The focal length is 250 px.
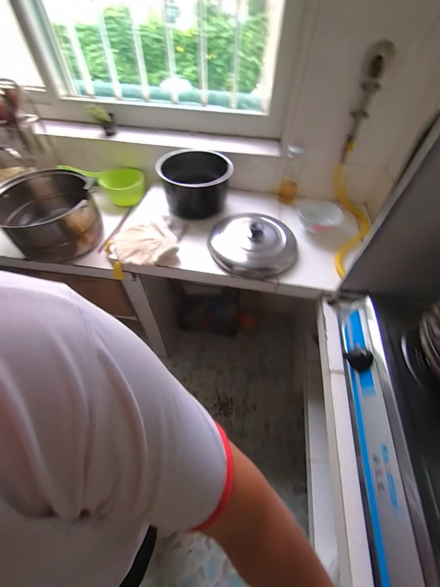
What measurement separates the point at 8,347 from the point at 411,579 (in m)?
0.556

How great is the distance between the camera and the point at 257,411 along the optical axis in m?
1.270

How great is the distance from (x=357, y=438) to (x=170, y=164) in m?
0.927

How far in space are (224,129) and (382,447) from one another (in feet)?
3.464

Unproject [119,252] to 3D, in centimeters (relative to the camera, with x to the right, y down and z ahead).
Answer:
(-29.9, -12.0, 74.1)

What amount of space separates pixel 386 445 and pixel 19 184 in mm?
1208

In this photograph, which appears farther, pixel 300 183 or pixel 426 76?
pixel 300 183

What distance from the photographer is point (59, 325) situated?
0.115m

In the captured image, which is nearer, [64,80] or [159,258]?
[159,258]

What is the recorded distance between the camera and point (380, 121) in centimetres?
74.4

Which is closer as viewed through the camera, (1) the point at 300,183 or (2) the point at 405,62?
(2) the point at 405,62

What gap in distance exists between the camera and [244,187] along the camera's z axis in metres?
0.954

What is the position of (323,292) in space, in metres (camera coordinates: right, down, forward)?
(0.287, -0.004, 0.691)

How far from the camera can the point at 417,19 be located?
57.8 cm

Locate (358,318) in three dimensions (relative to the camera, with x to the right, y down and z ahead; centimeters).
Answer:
(32.5, 5.9, 58.8)

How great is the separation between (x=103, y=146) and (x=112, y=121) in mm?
94

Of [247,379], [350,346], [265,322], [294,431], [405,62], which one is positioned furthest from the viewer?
[265,322]

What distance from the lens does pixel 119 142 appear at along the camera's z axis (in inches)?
36.57

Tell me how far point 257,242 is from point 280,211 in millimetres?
262

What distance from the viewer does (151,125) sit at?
0.969 m

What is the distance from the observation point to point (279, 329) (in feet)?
4.845

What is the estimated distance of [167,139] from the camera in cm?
91.7

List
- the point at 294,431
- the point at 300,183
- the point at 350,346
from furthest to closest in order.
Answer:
the point at 294,431, the point at 300,183, the point at 350,346
